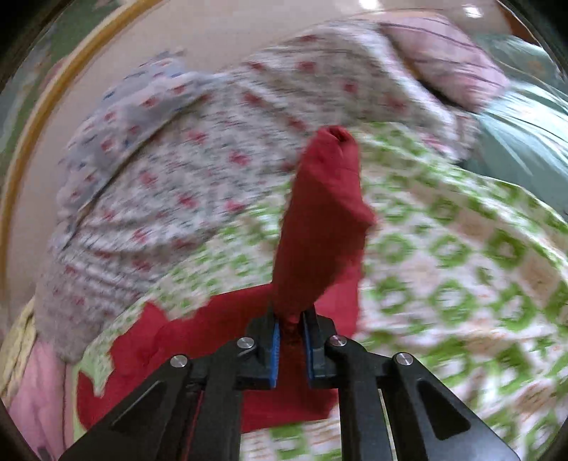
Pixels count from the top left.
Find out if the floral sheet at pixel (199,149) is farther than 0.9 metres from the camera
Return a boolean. false
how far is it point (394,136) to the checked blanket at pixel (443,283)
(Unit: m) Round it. about 0.26 metres
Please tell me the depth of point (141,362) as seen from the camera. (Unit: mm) about 327 millimetres
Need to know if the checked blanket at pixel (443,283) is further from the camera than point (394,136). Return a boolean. false
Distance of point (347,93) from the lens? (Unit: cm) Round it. about 36 centimetres
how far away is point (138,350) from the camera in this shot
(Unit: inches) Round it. about 13 inches
